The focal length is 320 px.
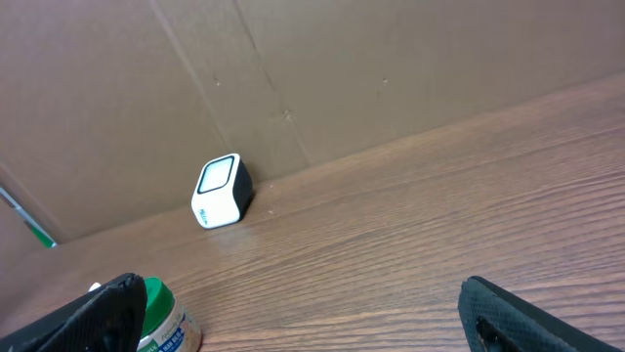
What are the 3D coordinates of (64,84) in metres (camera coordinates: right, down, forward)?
(-0.521, -0.191, 0.667)

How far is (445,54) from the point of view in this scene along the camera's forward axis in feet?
1.72

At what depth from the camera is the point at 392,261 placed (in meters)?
0.34

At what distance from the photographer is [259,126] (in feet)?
2.10

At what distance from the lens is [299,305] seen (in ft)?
1.12

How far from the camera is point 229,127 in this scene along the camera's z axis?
2.138 ft

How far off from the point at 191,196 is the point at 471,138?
0.61 meters

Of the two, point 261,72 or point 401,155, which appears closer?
point 401,155

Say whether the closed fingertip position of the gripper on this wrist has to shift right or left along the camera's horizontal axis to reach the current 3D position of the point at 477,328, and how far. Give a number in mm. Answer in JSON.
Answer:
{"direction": "right", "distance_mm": 46}

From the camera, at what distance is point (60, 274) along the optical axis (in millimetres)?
687

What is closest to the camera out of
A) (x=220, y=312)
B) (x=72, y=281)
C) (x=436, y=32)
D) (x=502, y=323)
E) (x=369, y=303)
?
(x=502, y=323)

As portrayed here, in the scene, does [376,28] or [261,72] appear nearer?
[376,28]

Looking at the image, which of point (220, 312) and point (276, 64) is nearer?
point (220, 312)

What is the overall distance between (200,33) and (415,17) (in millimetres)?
372

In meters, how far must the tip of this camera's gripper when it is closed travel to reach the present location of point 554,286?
0.26

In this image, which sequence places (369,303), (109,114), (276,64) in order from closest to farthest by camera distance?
(369,303) < (276,64) < (109,114)

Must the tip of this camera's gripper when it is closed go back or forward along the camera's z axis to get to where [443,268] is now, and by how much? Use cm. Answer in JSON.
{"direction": "forward", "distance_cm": 21.4}

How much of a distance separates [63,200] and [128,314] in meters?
0.98

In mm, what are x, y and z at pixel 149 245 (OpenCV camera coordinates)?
(-318, 142, 628)

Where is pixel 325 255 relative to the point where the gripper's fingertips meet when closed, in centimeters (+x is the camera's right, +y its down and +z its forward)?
(2.0, 6.6, 30.0)

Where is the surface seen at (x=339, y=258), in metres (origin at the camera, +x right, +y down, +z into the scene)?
(0.035, 0.101, 0.380)

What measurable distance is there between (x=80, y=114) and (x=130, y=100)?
0.14 metres

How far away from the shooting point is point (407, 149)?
0.56m

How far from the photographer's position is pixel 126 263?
23.55 inches

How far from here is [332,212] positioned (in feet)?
1.55

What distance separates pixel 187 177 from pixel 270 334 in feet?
1.65

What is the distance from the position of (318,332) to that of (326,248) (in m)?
0.12
